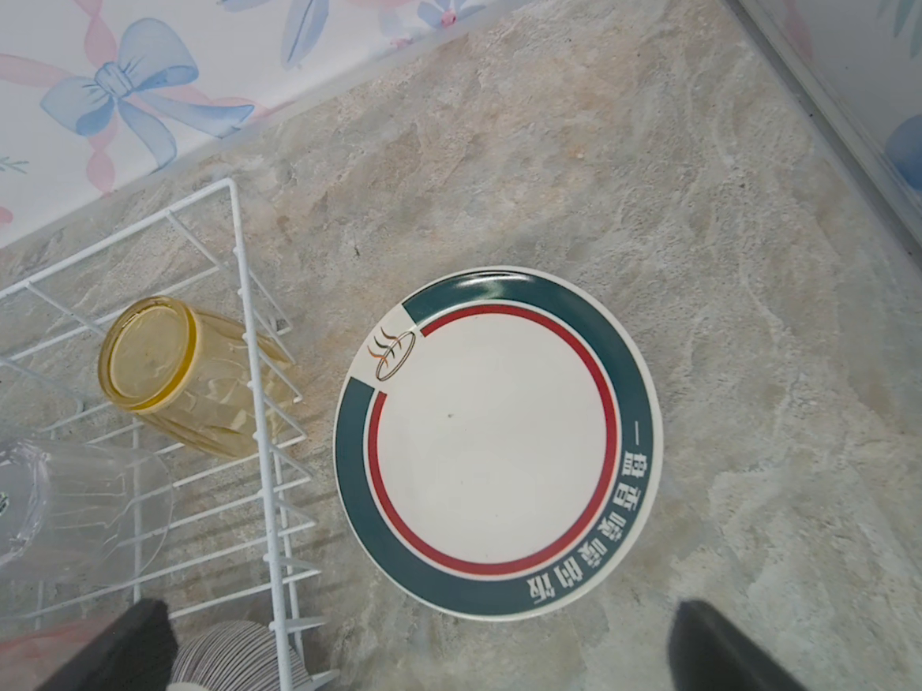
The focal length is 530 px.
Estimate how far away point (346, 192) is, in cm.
43.8
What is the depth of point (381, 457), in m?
0.316
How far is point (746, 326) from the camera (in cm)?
30.7
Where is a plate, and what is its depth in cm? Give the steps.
Position in the image: (500, 413)
Endpoints: (334, 443), (661, 443)
Size in the image = 661 - 334 = 327 px
Physical size ≈ 18.0 cm
Depth = focal length * physical size / size in the image = 530 * 18.0 / 327 = 29.2 cm
